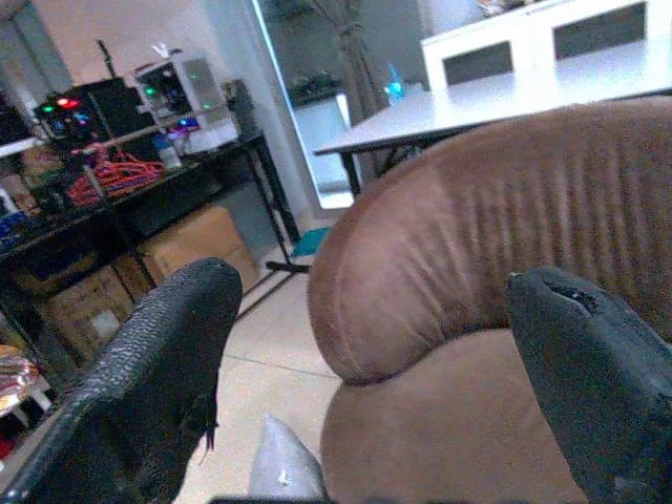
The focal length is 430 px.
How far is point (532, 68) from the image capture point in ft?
4.256

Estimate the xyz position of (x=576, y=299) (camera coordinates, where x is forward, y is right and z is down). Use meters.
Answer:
(0.078, 0.043, 0.009)

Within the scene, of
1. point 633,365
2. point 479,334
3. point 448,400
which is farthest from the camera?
point 479,334

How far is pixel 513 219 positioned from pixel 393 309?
0.892 feet

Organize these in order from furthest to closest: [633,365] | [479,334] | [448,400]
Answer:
1. [479,334]
2. [448,400]
3. [633,365]

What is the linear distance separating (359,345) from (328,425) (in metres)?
0.154

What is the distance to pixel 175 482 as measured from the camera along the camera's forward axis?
7.5cm

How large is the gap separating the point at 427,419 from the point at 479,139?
0.522 m

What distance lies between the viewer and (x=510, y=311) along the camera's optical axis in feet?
0.336

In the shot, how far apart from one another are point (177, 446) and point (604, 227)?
31.04 inches

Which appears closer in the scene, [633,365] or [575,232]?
[633,365]

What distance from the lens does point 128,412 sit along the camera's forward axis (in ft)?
0.203

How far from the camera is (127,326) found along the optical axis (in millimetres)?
68

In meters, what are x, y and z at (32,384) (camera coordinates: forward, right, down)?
(1.413, -1.032, 0.443)

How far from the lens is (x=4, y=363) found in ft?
4.567

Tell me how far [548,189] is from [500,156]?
10.5 cm

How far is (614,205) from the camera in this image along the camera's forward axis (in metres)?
0.694

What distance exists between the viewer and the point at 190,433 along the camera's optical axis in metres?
0.075

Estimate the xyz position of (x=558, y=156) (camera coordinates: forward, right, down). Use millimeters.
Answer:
(743, 375, -165)

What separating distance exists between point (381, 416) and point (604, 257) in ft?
1.497

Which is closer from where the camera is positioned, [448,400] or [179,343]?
[179,343]

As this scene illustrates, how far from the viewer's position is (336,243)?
0.797 metres
